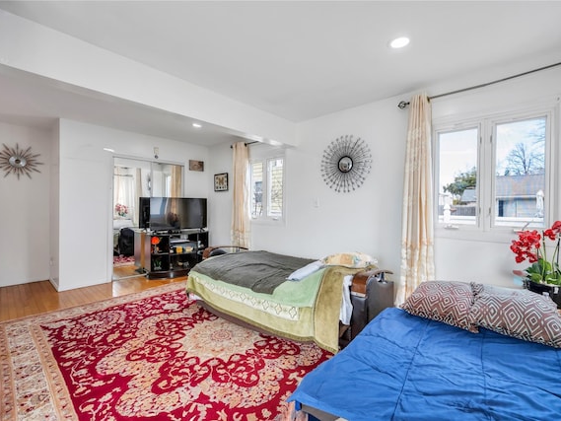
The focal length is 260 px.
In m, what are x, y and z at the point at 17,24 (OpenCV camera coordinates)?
(-1.83, -1.30, 1.93)

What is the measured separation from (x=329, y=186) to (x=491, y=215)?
1892 millimetres

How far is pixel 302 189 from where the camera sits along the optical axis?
4.07m

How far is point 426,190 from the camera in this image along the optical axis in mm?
2676

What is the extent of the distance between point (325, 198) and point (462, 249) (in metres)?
1.78

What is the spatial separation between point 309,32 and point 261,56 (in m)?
0.53

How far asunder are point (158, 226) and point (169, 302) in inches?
71.2

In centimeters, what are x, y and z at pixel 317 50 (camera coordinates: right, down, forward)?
(33, -138, 226)

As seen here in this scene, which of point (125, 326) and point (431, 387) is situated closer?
point (431, 387)

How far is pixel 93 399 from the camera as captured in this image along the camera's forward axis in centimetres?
178

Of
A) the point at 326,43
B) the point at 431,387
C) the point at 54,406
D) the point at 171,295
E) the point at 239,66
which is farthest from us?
the point at 171,295

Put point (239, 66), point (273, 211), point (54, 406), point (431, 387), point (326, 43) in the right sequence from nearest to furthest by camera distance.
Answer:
1. point (431, 387)
2. point (54, 406)
3. point (326, 43)
4. point (239, 66)
5. point (273, 211)

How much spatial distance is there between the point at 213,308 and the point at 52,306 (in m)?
2.17

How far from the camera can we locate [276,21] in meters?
1.92

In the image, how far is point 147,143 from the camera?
4.97 m

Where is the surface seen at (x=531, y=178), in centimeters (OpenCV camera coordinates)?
(227, -28, 227)

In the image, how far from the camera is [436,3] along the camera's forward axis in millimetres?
1688

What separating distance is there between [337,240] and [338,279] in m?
1.51

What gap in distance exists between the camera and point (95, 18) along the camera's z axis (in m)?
1.96

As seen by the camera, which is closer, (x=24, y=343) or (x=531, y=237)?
(x=531, y=237)

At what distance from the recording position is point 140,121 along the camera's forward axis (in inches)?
164

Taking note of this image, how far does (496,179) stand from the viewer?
8.02 feet
